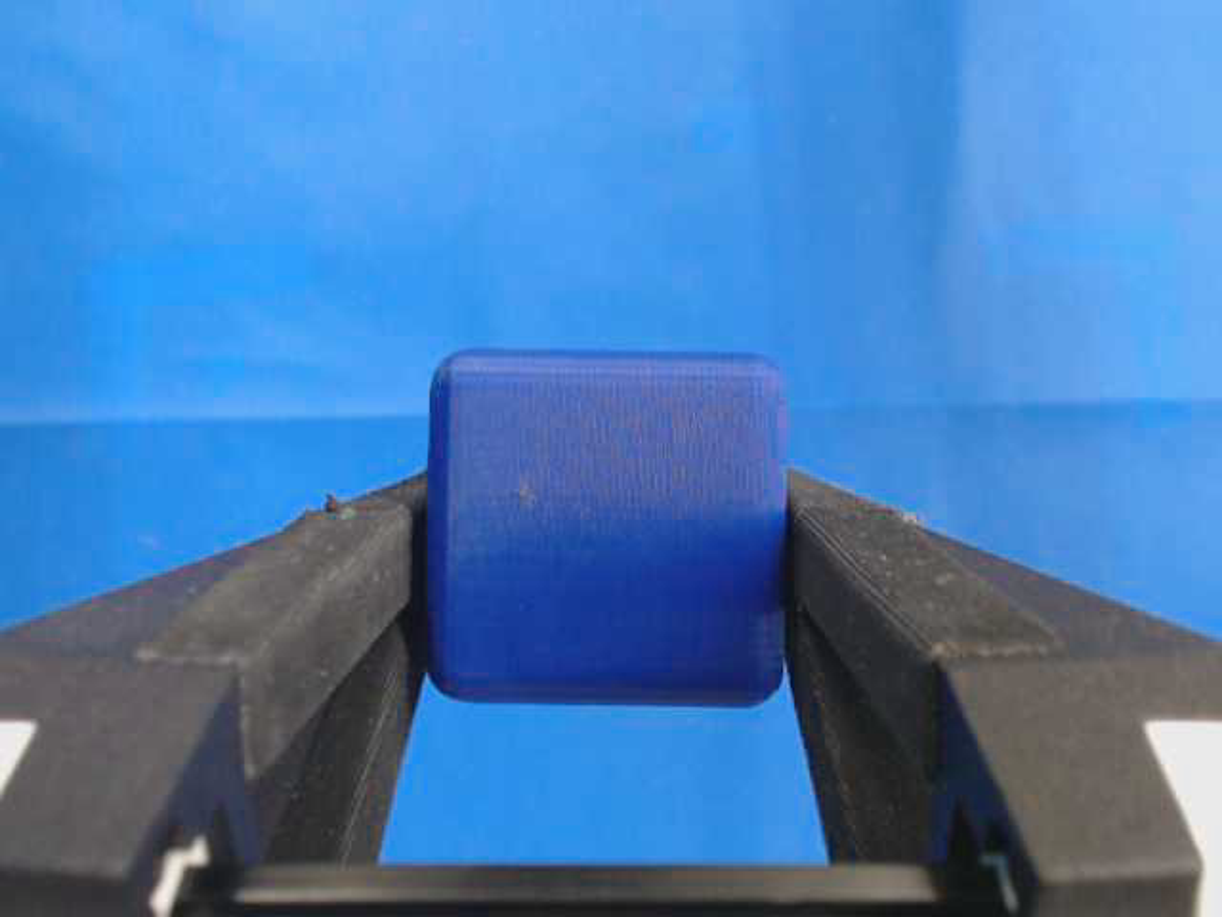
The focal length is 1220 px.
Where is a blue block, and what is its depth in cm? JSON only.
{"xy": [608, 486], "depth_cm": 14.4}
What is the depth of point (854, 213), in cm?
40.3
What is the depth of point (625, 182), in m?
0.403
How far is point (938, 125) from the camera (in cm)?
40.7
